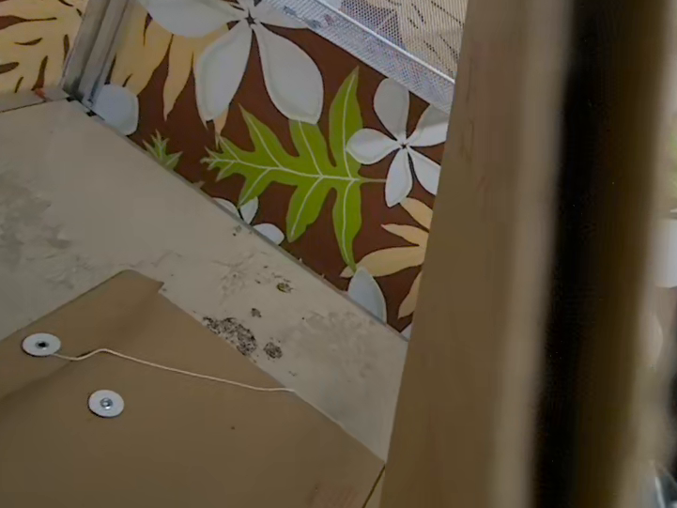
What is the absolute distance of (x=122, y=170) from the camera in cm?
78.6

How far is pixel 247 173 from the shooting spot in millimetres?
875

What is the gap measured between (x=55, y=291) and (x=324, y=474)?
271 mm

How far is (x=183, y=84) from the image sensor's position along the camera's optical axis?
2.840 feet

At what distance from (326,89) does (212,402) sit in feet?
1.21

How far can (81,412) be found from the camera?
0.54 m

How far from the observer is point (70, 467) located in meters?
0.51

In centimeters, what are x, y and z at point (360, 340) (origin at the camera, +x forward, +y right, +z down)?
(74.4, 3.3, 9.0)

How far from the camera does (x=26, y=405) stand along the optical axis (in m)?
0.53

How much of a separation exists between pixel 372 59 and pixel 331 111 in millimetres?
175

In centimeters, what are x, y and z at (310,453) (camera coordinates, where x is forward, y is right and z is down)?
(59.6, -1.6, 16.2)

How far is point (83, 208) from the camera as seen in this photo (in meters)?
0.71

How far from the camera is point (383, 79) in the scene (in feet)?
2.46

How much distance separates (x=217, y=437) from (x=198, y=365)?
7.2 centimetres

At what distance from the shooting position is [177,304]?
0.67 m

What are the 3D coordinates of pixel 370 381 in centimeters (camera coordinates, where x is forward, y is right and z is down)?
(70.2, 4.2, 12.6)
